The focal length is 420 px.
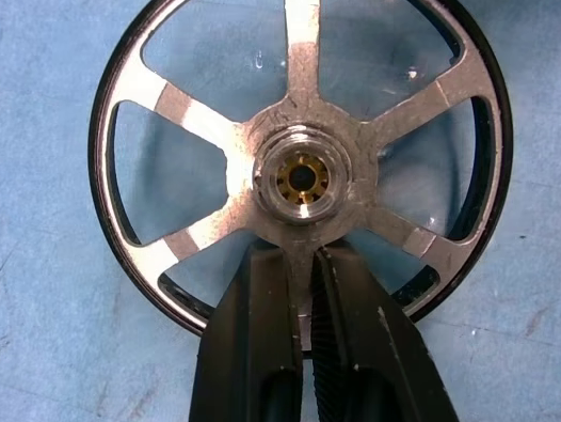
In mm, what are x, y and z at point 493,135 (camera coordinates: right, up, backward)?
(44, 16, -89)

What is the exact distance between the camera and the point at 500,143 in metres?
0.089

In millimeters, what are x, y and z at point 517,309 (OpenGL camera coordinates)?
(59, -25, -106)

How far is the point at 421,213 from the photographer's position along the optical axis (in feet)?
0.356

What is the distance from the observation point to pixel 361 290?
0.077 meters

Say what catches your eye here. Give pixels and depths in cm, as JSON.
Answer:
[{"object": "spoked rotor", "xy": [300, 155], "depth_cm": 8.7}]

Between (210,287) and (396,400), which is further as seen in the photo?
(210,287)

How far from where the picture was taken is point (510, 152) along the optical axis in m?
0.090

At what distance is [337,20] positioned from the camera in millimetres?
112

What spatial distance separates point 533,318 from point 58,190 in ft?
0.440

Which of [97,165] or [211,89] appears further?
[211,89]

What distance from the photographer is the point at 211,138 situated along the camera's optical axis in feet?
0.288

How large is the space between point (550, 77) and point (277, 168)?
75mm

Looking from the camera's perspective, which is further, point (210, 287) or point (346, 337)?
point (210, 287)

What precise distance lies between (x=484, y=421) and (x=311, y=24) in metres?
0.103

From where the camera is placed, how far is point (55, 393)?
0.119m

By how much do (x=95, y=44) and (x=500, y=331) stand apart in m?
0.137

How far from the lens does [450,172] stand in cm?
10.8
